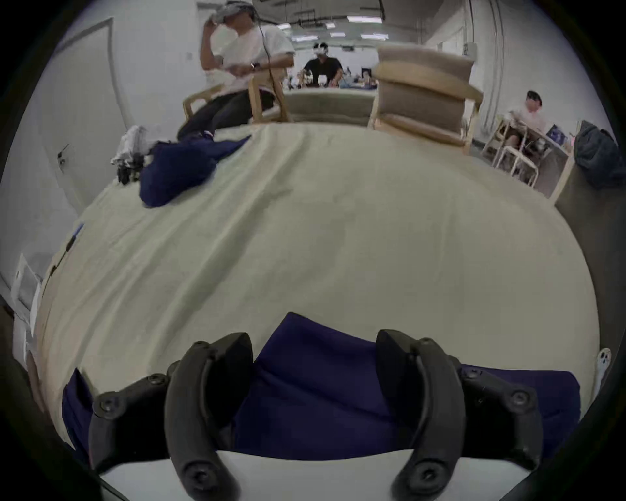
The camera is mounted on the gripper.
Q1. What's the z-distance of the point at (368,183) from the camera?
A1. 22.2 centimeters.

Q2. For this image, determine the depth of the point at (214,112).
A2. 69.7 centimeters.

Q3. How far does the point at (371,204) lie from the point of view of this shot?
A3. 19.3 centimeters.

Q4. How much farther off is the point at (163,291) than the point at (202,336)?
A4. 2.2 centimeters.

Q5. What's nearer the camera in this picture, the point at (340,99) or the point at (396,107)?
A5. The point at (396,107).

